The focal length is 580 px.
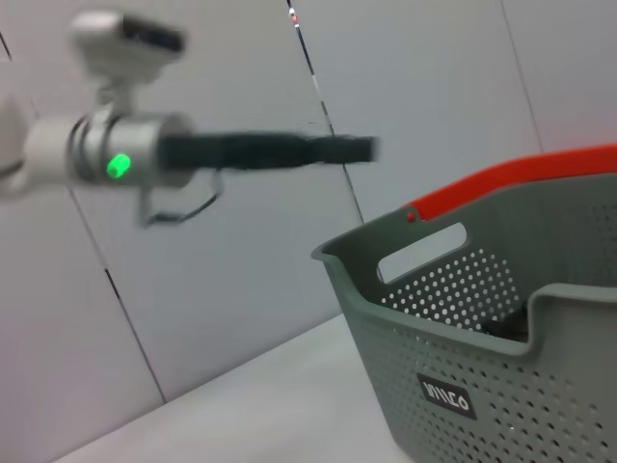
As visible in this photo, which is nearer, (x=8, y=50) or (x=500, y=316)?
(x=500, y=316)

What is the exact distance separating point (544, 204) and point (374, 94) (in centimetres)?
31.9

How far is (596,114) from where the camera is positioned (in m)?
0.538

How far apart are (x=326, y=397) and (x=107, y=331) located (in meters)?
0.343

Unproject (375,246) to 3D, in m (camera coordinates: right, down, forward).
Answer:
(0.059, 0.013, 0.561)

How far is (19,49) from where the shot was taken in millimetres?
771

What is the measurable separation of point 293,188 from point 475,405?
0.579 metres

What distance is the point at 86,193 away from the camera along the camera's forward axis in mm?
808

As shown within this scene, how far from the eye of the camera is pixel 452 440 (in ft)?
1.343

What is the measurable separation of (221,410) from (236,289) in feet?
0.634

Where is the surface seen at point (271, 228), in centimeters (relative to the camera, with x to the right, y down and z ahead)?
(-6.6, -0.7, 89.3)

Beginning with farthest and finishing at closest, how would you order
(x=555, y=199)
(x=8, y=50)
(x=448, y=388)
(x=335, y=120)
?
(x=335, y=120)
(x=8, y=50)
(x=555, y=199)
(x=448, y=388)

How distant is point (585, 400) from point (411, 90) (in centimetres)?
53.9

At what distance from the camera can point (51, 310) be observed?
80.4 cm

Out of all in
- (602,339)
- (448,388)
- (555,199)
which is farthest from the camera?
(555,199)

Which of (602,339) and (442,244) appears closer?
(602,339)

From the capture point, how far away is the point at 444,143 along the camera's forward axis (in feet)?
2.403

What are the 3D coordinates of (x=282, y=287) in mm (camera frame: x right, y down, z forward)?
(-49, 86, 905)

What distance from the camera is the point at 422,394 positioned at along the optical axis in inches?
16.71

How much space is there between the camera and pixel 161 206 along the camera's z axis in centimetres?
84.0

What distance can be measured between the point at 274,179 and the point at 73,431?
455 mm

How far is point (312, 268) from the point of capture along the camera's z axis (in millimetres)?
920
